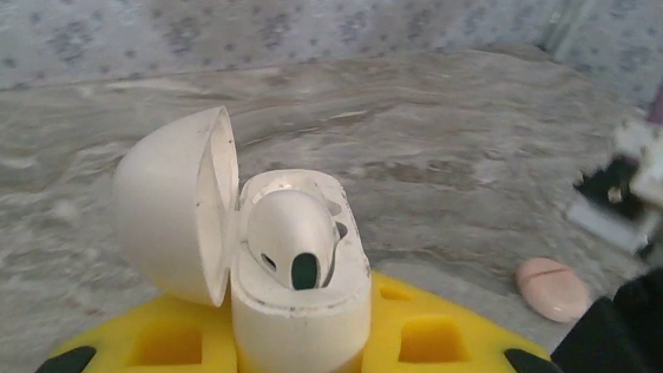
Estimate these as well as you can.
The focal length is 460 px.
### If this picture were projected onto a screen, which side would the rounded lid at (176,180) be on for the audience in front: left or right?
Left.

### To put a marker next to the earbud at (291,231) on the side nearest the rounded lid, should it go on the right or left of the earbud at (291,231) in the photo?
Left.

